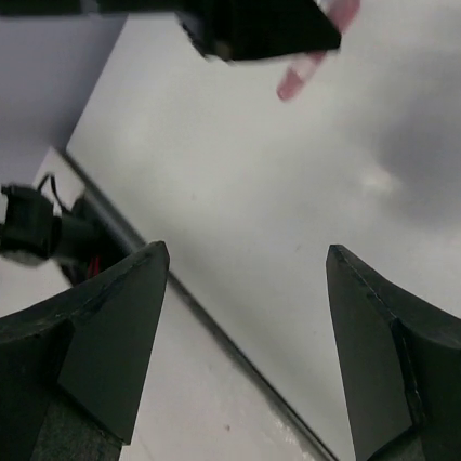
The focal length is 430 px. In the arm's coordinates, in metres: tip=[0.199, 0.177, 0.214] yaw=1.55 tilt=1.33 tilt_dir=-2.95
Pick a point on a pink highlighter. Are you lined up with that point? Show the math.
Pink highlighter: pixel (344, 7)
Where the gripper would land if it went straight down: (440, 308)
Error right in the image: about -0.044 m
Error up in the image: about 0.288 m
Image right, in the arm's axes = (cos(yaw), sin(yaw)) = (cos(1.55), sin(1.55)) = (0.021, 1.000)
Image up, in the arm's axes = (-sin(yaw), cos(yaw)) = (-1.000, 0.021)
Move = error right * image right + error up * image up = -0.044 * (0.021, 1.000) + 0.288 * (-1.000, 0.021) = (-0.289, -0.038) m
Goal = tip + move = (0.199, 0.177) + (-0.289, -0.038) = (-0.090, 0.139) m
Distance to move = sqrt((-0.289)^2 + (-0.038)^2) = 0.291 m
Lined up (within 0.02 m)? 0.291 >= 0.02, so no
